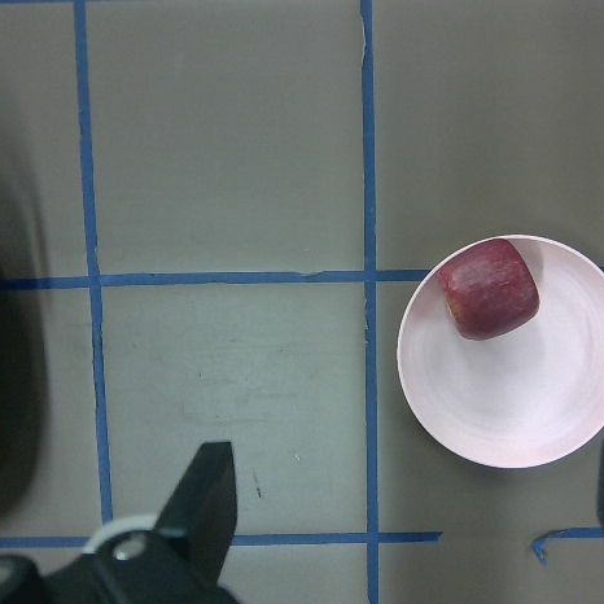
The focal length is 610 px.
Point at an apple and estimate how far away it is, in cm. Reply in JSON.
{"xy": [491, 288], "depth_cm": 45.1}
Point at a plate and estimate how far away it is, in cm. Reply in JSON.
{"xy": [519, 402], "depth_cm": 53.3}
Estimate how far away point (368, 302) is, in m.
0.53
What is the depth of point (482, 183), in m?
0.52
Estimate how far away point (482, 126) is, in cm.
51.6
